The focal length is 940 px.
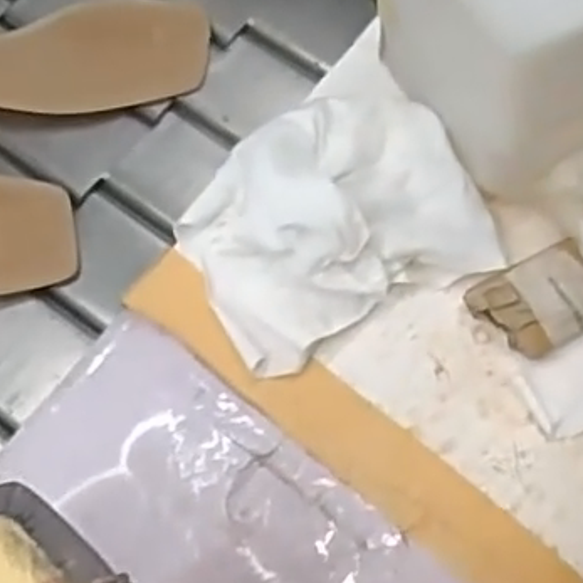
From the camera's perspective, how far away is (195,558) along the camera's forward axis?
39.8 cm

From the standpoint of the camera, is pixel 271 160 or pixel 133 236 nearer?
pixel 271 160

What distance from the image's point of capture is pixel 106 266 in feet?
1.700

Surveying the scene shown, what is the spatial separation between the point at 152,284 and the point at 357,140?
0.386 feet

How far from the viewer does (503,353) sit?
0.418m

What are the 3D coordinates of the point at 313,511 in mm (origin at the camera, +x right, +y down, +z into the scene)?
(10, 92, 400)

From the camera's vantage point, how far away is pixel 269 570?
0.396m

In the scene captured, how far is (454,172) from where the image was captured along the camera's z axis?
437 millimetres

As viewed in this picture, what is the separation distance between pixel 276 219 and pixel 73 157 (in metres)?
0.185

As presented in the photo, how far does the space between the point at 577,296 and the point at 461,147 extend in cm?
8.7

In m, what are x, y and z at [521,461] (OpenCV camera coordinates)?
(0.100, 0.073, 0.402)

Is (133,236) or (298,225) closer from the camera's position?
(298,225)

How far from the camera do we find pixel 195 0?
575mm

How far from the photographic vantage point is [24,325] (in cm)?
51.0

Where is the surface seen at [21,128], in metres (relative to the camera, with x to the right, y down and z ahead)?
(-0.154, -0.095, 0.562)

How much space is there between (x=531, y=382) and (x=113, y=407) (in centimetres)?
18.7

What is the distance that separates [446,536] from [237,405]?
10.6 centimetres

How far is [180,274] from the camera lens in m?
0.446

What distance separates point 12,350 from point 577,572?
0.300m

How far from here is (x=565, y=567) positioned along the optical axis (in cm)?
38.8
